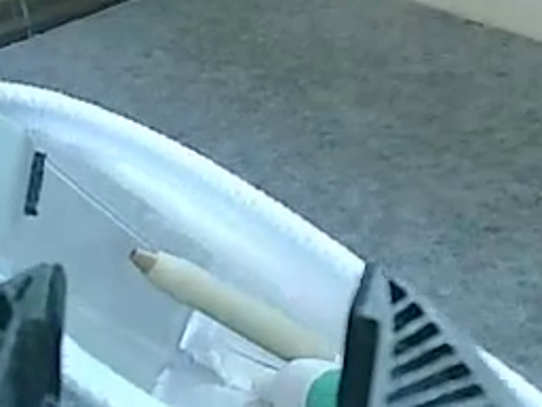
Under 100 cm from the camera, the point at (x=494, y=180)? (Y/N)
Y
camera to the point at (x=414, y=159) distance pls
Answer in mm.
From where the picture was taken, the point at (x=414, y=159) is about 476 mm away.
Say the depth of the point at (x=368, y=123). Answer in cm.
Looking through the camera, the point at (x=368, y=123) is about 50.5 cm away.
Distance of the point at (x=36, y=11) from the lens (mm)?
In this image, the depth of the point at (x=36, y=11) is roughly 678 mm.
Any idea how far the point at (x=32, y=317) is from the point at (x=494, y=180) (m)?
The distance of the point at (x=32, y=317) from the point at (x=494, y=180) is about 0.367 m.
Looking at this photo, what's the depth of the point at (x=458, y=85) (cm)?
Along the camera's viewing axis, the point at (x=458, y=85) is 53.1 cm out.
